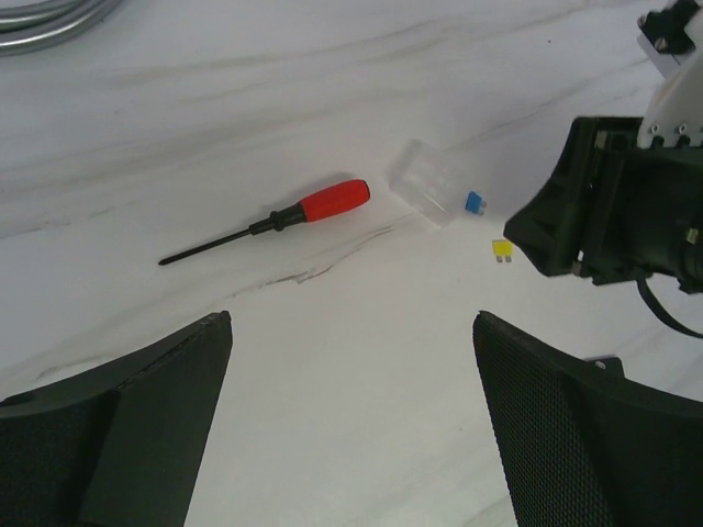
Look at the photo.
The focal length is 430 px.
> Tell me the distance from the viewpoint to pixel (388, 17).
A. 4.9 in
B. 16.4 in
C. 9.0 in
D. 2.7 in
B
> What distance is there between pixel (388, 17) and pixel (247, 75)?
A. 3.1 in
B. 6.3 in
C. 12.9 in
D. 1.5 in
B
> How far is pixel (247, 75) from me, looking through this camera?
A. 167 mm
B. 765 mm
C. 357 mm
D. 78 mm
C
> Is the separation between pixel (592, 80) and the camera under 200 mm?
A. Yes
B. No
B
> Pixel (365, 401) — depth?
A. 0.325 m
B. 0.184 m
A
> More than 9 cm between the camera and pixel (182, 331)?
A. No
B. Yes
B
